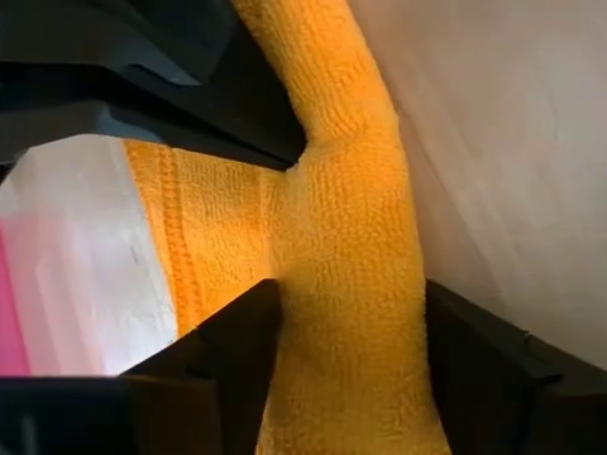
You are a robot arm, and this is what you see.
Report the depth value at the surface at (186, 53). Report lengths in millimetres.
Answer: Around 90 mm.
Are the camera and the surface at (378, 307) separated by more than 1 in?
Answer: Yes.
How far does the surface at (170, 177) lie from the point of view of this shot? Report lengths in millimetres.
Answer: Maybe 138 mm.
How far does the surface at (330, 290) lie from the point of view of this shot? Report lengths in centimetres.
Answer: Its depth is about 9.7 cm.
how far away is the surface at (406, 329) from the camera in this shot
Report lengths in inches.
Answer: It's about 3.6 in away.
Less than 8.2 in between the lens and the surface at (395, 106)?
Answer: Yes.
